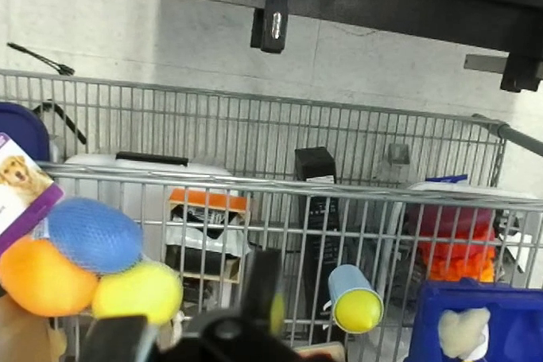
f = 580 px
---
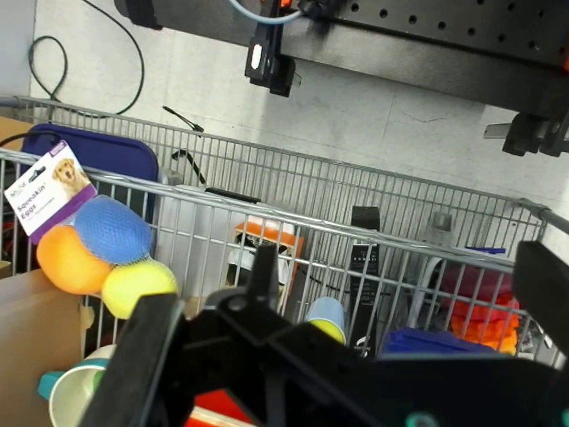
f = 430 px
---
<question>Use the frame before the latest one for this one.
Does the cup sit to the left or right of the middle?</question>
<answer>Right.</answer>
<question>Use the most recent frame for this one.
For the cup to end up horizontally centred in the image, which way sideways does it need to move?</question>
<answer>Right.</answer>
